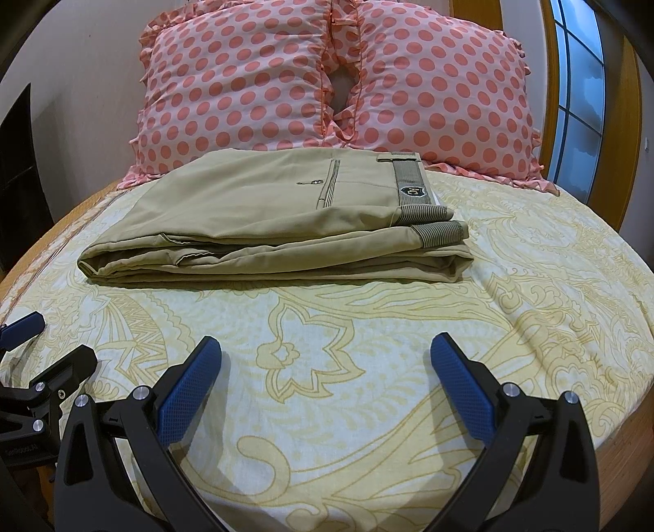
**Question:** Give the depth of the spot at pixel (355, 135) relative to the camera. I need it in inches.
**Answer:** Somewhere near 15.9 in.

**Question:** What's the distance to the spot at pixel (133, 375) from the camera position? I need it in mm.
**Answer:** The depth is 93 mm.

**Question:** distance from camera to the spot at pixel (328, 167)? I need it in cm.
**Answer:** 26.1 cm from the camera.

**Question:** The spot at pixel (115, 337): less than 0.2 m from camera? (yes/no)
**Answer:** Yes.

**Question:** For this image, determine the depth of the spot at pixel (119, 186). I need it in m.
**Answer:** About 0.401 m from the camera.

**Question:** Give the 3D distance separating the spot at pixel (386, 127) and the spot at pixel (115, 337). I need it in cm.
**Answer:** Best guess: 44.4 cm.

